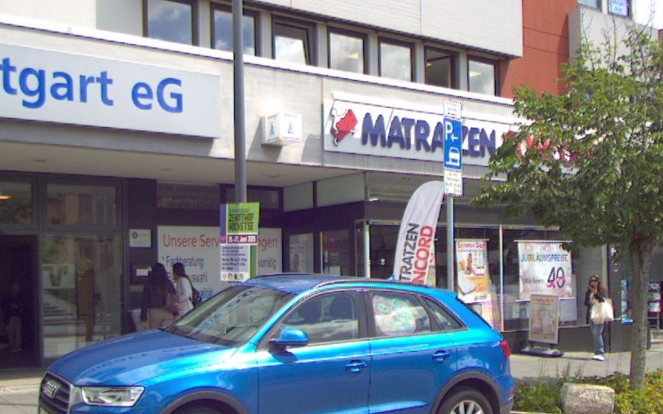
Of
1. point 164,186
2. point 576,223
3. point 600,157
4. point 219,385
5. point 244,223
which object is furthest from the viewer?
point 164,186

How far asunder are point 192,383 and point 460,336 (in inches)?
106

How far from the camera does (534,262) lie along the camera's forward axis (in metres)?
17.0

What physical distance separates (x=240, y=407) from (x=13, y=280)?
39.0 ft

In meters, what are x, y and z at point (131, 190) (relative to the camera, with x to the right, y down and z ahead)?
(-3.54, -0.29, 13.99)

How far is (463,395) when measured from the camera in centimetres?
718

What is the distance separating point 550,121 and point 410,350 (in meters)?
6.09

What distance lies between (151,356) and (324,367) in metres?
1.42

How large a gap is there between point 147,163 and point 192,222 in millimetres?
1884

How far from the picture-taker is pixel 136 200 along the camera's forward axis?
14.0m

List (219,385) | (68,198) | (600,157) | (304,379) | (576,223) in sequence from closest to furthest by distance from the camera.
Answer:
(219,385) → (304,379) → (600,157) → (576,223) → (68,198)

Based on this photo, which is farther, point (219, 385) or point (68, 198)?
point (68, 198)

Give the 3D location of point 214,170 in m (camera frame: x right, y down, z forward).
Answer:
(-2.13, -0.62, 14.40)

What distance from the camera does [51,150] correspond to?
1159 cm

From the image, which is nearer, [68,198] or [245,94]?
[245,94]

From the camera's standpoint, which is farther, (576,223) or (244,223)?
(576,223)

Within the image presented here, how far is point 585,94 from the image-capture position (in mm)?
12268

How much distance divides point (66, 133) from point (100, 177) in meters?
3.14

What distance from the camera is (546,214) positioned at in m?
11.8

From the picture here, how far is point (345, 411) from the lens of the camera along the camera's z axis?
6366mm

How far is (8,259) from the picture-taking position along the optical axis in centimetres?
1703

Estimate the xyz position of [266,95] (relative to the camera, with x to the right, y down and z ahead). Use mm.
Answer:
(-1056, -1666, 12709)

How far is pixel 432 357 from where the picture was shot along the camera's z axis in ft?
22.7
